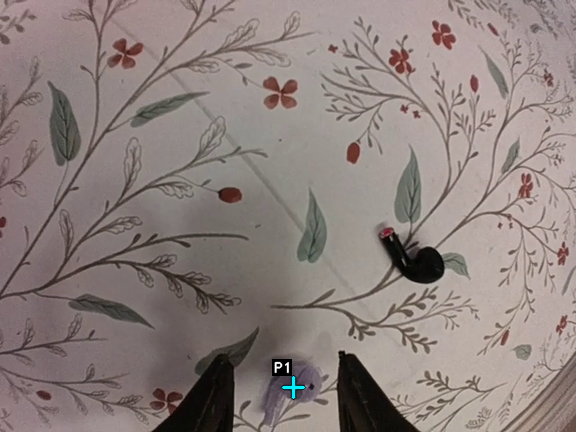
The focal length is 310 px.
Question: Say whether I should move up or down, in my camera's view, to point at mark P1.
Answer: down

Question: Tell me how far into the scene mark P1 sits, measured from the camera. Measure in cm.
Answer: 11.5

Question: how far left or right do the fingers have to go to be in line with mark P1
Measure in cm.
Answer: 0.3 right

